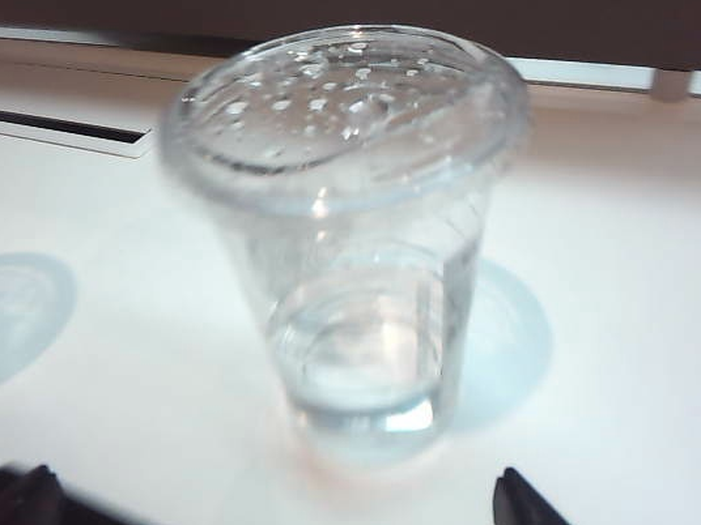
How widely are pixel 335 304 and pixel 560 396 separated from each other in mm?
101

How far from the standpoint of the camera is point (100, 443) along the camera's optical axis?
0.23 meters

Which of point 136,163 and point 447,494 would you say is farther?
point 136,163

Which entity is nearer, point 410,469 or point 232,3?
point 410,469

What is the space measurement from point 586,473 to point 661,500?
22 mm

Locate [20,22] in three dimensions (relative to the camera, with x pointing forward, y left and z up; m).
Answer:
(0.559, 0.314, 0.229)

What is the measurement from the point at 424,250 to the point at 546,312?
0.07 metres

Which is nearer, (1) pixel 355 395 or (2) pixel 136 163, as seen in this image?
(1) pixel 355 395

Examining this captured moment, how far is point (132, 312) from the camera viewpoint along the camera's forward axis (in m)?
0.28

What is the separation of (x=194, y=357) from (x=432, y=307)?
10.5 cm

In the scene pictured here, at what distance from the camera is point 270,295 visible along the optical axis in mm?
278

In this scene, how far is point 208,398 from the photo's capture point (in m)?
0.24

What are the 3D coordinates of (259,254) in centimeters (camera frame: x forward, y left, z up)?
(30.2, 4.6, 0.4)

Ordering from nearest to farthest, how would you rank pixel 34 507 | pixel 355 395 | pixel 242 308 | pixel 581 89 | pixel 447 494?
pixel 34 507 < pixel 447 494 < pixel 355 395 < pixel 242 308 < pixel 581 89

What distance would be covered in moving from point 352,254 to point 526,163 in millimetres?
119

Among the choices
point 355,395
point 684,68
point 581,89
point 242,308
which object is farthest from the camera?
point 581,89

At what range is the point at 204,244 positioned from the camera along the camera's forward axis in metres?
0.31

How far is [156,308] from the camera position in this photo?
0.919ft

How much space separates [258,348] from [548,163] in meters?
0.19

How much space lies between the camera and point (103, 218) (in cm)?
34.2

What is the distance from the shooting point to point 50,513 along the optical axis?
0.10 metres

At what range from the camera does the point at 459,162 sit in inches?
13.45

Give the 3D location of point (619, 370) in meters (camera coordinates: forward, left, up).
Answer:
(0.227, -0.101, -0.040)
